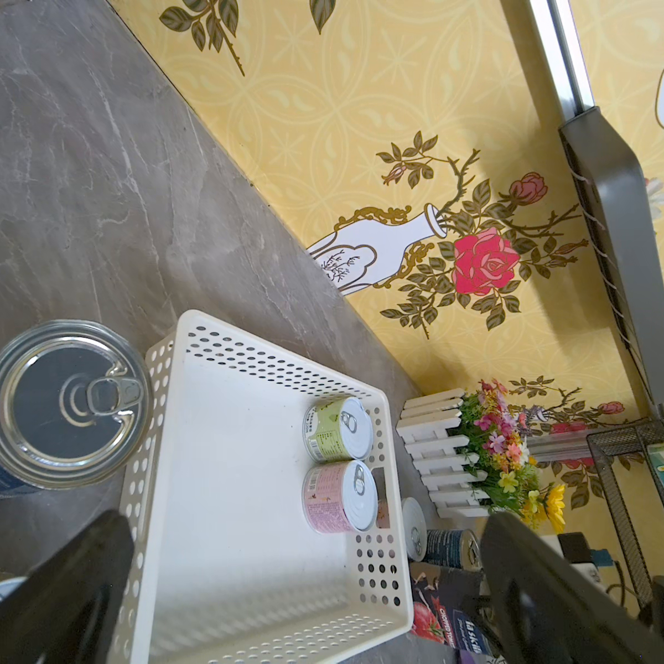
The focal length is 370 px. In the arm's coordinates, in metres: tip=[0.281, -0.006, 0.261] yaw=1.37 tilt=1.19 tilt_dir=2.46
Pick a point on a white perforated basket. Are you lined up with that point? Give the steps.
White perforated basket: pixel (248, 589)
Spot straight below the gripper: (3, 536)
Offset right in the image ≈ 0.217 m
Offset up in the image ≈ -0.042 m
Image right, in the arm's axes = (cos(yaw), sin(yaw)) = (cos(1.37), sin(1.37)) = (0.199, 0.980)
Image up, in the arm's axes = (-sin(yaw), cos(yaw)) = (-0.980, 0.199)
Move = offset right × image right + offset up × image up = 0.217 × (0.199, 0.980) + (-0.042) × (-0.980, 0.199) = (0.084, 0.204) m
Goal = tip + move = (0.281, -0.006) + (0.084, 0.204) = (0.365, 0.198) m
Distance to move = √(0.084² + 0.204²) = 0.221 m
Lined up (within 0.02 m)? 0.221 ≥ 0.02, so no
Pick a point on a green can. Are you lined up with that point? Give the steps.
Green can: pixel (336, 430)
Spot straight below the gripper: (3, 536)
Offset right in the image ≈ 0.303 m
Offset up in the image ≈ 0.112 m
Image right, in the arm's axes = (cos(yaw), sin(yaw)) = (cos(1.37), sin(1.37)) = (0.199, 0.980)
Image up, in the arm's axes = (-sin(yaw), cos(yaw)) = (-0.980, 0.199)
Move = offset right × image right + offset up × image up = 0.303 × (0.199, 0.980) + 0.112 × (-0.980, 0.199) = (-0.049, 0.319) m
Goal = tip + move = (0.281, -0.006) + (-0.049, 0.319) = (0.232, 0.313) m
Distance to move = √((-0.049)² + 0.319²) = 0.323 m
Lined up (within 0.02 m)? 0.323 ≥ 0.02, so no
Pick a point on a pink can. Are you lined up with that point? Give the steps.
Pink can: pixel (340, 494)
Spot straight below the gripper: (3, 536)
Offset right in the image ≈ 0.303 m
Offset up in the image ≈ 0.042 m
Image right, in the arm's axes = (cos(yaw), sin(yaw)) = (cos(1.37), sin(1.37)) = (0.199, 0.980)
Image up, in the arm's axes = (-sin(yaw), cos(yaw)) = (-0.980, 0.199)
Move = offset right × image right + offset up × image up = 0.303 × (0.199, 0.980) + 0.042 × (-0.980, 0.199) = (0.019, 0.305) m
Goal = tip + move = (0.281, -0.006) + (0.019, 0.305) = (0.300, 0.299) m
Distance to move = √(0.019² + 0.305²) = 0.306 m
Lined up (within 0.02 m)? 0.306 ≥ 0.02, so no
